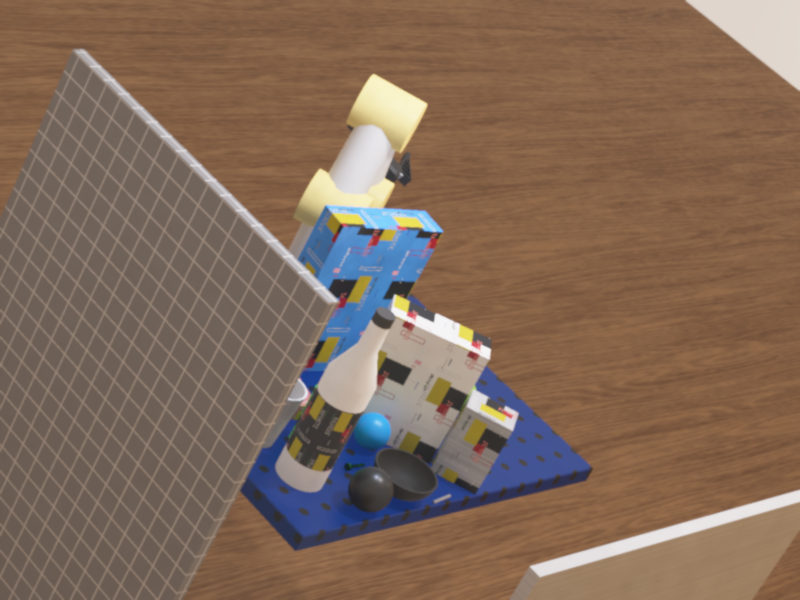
Can you estimate how long the box at pixel [474, 441] is? Use m. Tell me briefly.
=> close to 0.14 metres
Am I right that the bowl at pixel [407, 474] is wider than 0.03 metres? (Y/N)
=> Y
0.05 metres of clearance, enough for the box at pixel [474, 441]? (Y/N)
=> N
Estimate the distance that separates the box at pixel [474, 441] and the bowl at pixel [407, 474]. Use m. Tell me briefly.
=> Roughly 0.12 metres in a straight line.
How far away from the viewer does the ball at pixel [372, 431] sit? Use m. Answer in a sentence.
=> That's 3.40 metres.
